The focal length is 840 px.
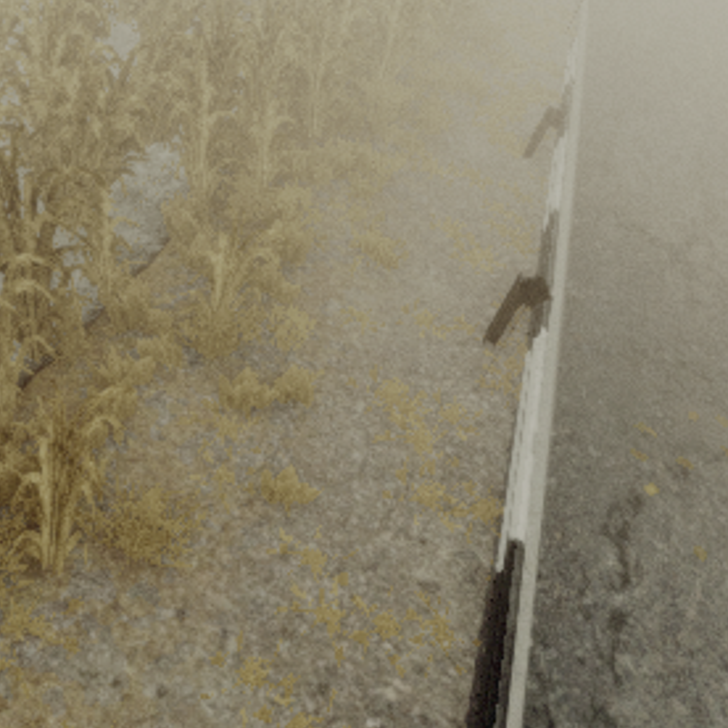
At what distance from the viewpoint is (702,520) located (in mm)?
7478

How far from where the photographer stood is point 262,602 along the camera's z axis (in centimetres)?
577

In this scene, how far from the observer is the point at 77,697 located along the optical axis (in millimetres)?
4986

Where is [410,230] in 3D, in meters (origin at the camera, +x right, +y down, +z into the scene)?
(0.57, -1.61, 9.82)

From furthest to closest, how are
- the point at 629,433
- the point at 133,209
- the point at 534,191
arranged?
1. the point at 534,191
2. the point at 133,209
3. the point at 629,433

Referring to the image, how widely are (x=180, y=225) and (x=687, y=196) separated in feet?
28.3

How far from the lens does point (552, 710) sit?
570 centimetres

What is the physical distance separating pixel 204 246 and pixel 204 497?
104 inches

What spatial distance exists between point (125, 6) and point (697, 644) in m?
10.4

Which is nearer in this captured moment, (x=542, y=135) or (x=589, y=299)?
(x=589, y=299)

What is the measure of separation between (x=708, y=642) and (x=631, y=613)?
0.63m

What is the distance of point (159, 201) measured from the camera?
899 cm

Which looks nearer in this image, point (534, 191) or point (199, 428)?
point (199, 428)

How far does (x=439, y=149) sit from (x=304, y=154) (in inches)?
106

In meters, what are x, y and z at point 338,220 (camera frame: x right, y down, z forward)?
(-0.26, -1.64, 9.34)

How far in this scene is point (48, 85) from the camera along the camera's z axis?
7044 mm

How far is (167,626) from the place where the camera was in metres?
5.44

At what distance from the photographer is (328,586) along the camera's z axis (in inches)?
237

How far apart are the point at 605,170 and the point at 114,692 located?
34.6 ft

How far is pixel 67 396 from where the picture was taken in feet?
21.5

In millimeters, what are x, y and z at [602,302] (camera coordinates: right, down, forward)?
(2843, -767, 9780)

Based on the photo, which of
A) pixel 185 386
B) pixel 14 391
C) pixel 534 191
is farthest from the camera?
pixel 534 191

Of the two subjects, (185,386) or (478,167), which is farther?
(478,167)
